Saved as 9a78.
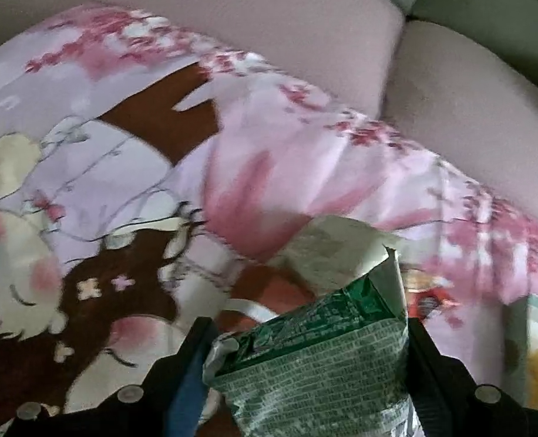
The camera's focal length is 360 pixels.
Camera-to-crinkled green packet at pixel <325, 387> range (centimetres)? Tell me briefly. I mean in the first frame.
About 9.2 cm from the camera.
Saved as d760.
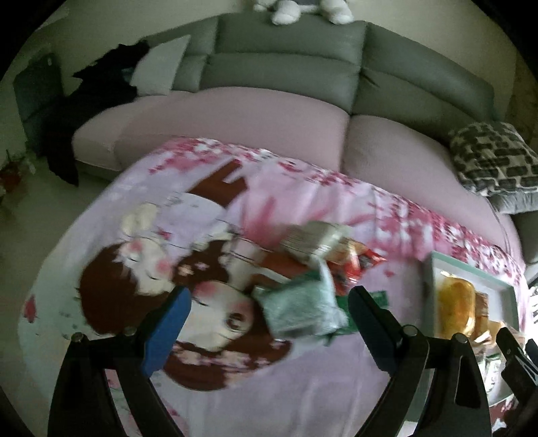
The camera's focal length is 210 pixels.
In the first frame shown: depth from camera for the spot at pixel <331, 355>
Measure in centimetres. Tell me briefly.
Roughly 9.1 cm from the viewpoint.
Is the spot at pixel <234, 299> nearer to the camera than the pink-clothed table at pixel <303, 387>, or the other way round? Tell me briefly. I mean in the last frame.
Should be the pink-clothed table at pixel <303, 387>.
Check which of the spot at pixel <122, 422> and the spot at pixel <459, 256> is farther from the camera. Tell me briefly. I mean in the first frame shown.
The farther one is the spot at pixel <459, 256>.
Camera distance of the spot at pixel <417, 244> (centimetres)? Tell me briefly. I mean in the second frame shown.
Depth: 26.5 cm.
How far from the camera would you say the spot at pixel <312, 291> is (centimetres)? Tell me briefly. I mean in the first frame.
The camera is 19.8 cm from the spot at pixel <312, 291>.
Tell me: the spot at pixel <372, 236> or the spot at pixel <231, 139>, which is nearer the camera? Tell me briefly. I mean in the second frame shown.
Closer: the spot at pixel <372, 236>
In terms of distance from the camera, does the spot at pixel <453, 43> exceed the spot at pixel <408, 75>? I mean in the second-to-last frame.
yes
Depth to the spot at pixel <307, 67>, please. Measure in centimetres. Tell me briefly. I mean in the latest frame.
It's roughly 69.3 cm from the lens.
